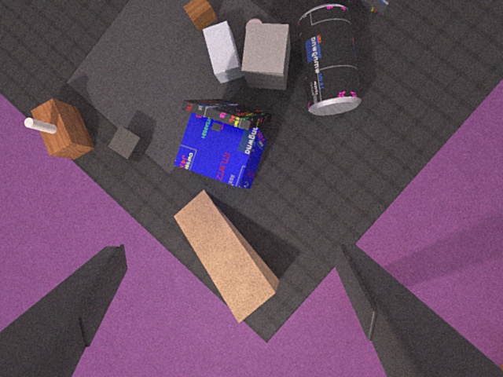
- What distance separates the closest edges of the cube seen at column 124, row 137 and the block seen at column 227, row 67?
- About 0.135 m.
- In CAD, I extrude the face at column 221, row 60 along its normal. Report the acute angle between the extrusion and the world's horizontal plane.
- About 90 degrees.
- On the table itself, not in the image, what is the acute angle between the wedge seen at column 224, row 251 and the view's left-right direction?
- About 49 degrees.
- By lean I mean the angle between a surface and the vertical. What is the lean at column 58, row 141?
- About 90 degrees.
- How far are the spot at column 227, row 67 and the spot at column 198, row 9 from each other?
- About 0.094 m.
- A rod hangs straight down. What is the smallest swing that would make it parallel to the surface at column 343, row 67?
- About 66 degrees.
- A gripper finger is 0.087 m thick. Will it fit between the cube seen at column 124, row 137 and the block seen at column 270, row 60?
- Yes.
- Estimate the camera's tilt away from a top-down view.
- About 9 degrees.
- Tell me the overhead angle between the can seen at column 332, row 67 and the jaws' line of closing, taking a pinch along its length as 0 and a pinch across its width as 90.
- About 84 degrees.
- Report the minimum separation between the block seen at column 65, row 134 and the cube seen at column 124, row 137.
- About 0.043 m.
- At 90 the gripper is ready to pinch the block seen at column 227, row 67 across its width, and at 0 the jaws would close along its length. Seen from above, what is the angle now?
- About 75 degrees.
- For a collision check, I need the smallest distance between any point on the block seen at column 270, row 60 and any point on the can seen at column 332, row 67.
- About 0.013 m.
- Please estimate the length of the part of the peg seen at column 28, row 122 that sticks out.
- About 0.042 m.
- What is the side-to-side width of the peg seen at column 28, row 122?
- About 0.012 m.
